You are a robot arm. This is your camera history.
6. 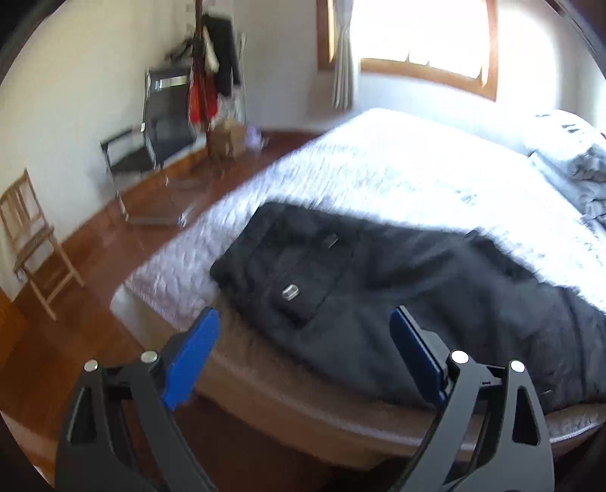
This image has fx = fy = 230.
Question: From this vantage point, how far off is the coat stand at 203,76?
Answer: 1.34m.

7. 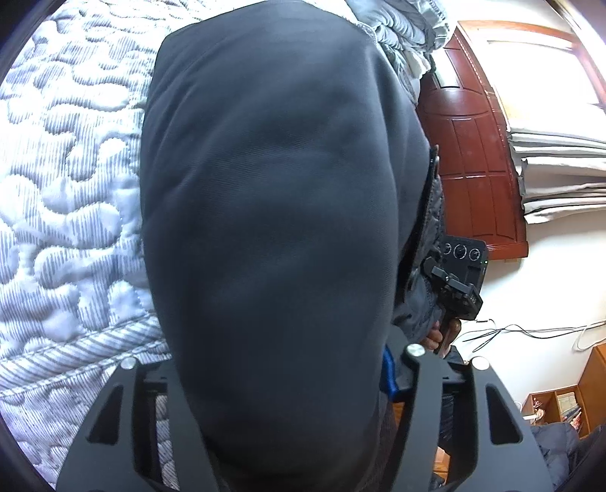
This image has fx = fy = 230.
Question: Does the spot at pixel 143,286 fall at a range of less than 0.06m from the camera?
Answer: No.

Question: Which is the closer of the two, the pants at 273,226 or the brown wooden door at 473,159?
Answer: The pants.

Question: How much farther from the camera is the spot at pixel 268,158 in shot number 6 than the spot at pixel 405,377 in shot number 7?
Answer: 2.04m.

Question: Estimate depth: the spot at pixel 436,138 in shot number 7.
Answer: 1.01m.

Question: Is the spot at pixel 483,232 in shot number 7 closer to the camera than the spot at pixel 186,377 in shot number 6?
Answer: No.

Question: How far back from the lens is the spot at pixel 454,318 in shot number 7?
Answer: 0.23m.

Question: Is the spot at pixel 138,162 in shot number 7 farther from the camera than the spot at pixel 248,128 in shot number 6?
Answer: No.

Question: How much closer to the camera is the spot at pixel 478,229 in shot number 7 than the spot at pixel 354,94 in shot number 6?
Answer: 0.71m.

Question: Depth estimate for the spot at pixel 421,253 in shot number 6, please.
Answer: 0.26m.

